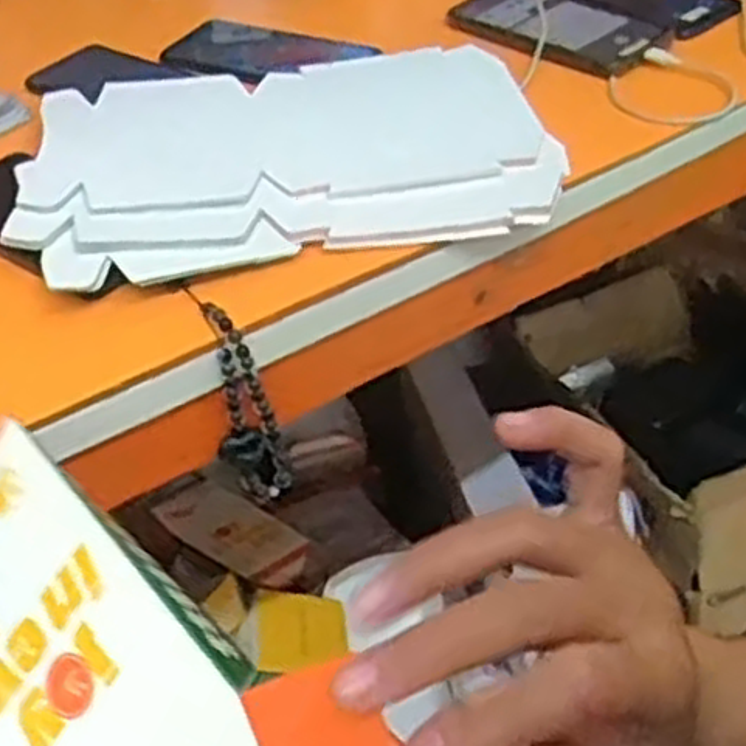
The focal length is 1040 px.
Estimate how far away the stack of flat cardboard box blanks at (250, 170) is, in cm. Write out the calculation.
Opposite edges: (2, 228), (569, 163)
Real size ≈ 36.5 cm
Apparent size = √((569 − 2)² + (228 − 163)²) = 571 px
Depth = focal length × real size / apparent size = 1040 × 36.5 / 571 = 66.5 cm
